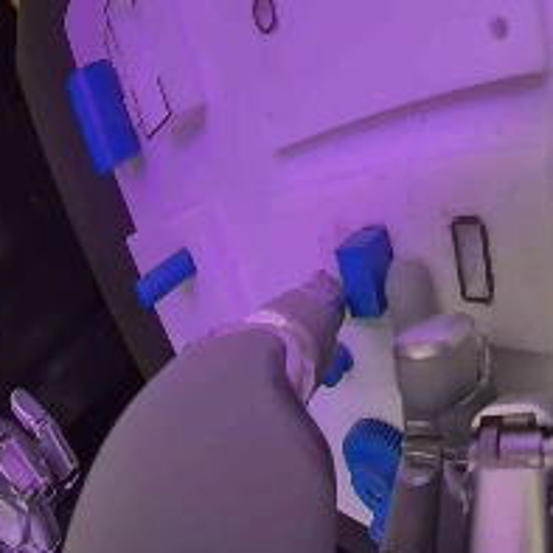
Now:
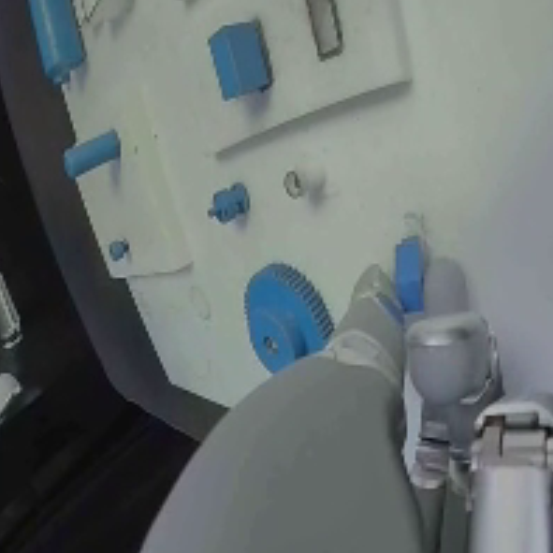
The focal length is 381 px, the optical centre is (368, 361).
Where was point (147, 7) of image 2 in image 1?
[222, 131]
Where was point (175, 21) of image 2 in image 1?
[263, 164]
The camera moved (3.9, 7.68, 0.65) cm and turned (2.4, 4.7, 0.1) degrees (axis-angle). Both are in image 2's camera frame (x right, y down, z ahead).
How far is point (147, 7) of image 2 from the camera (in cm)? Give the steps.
Same point in image 1: (222, 131)
Lens distortion: too large to triangulate
Depth by eye ≈ 15.7 cm
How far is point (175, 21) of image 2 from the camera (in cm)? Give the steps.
Same point in image 1: (263, 164)
Lens distortion: too large to triangulate
Depth by eye ≈ 15.2 cm
